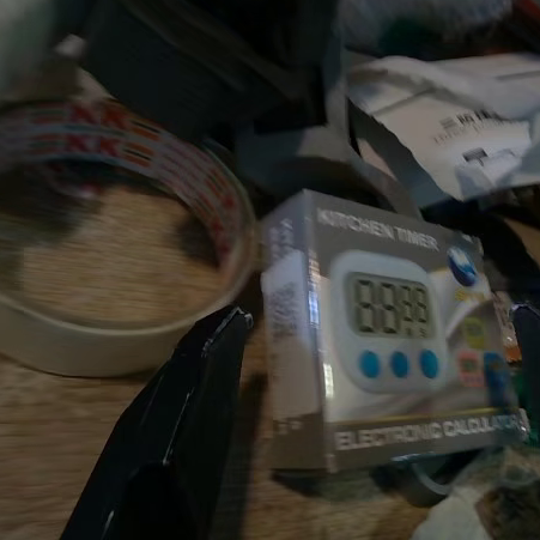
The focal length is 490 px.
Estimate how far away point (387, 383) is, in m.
0.130
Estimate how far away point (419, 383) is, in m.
0.138
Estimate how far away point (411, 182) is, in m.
0.193
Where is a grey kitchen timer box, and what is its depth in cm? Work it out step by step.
Location: (390, 338)
Edge pixels: (383, 211), (398, 460)
Size in pixels = √((398 - 383)² + (460 - 211)²) = 249 px
Real size ≈ 7.3 cm
Distance from the camera = focal length × real size / size in pixels = 490 × 7.3 / 249 = 14.4 cm
